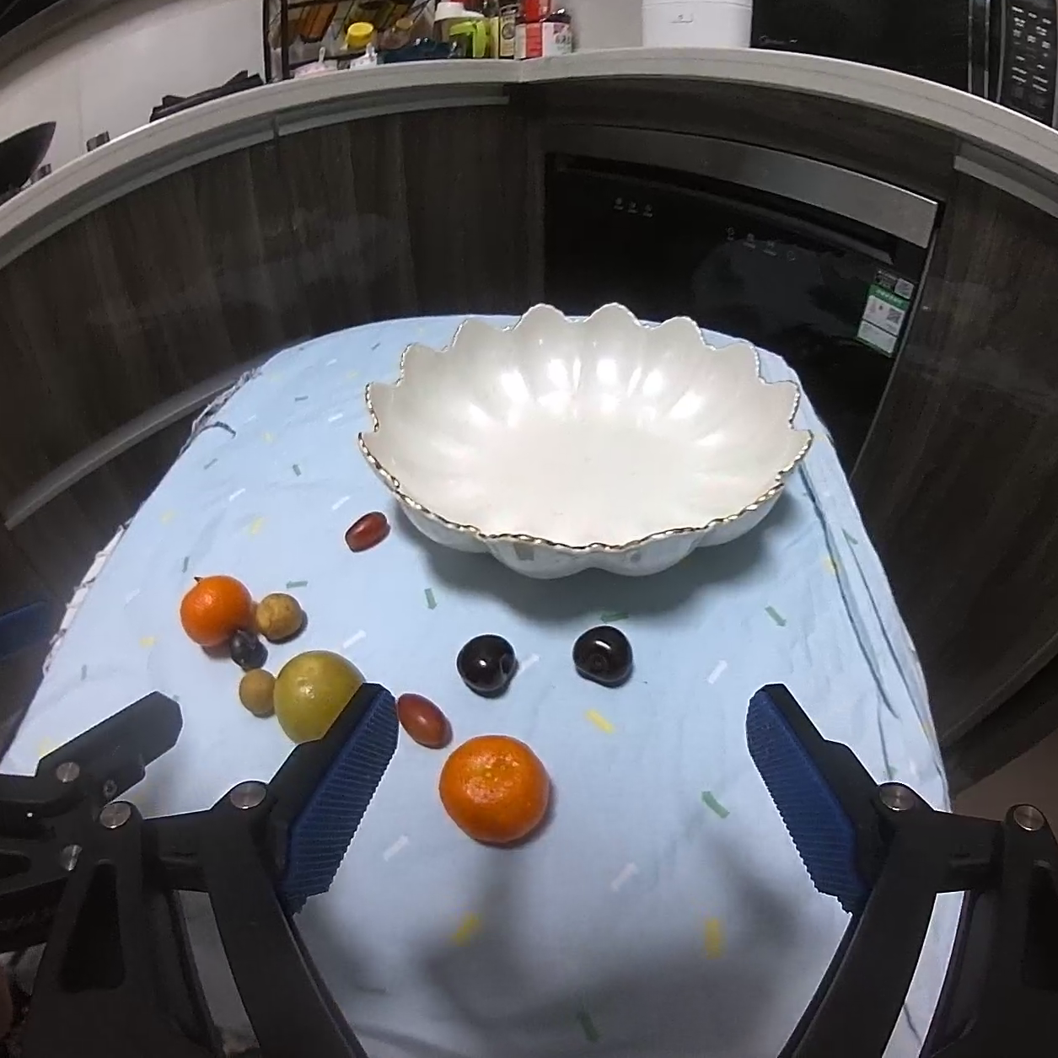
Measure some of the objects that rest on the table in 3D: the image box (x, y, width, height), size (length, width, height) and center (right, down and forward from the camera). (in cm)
1. dark blueberry: [456, 634, 60, 62]; [2.7, 2.2, 2.0]; [-2.0, 6.7, 23.7] cm
2. dark blueberry: [572, 626, 61, 60]; [2.7, 2.2, 1.8]; [3.4, 6.2, 23.7] cm

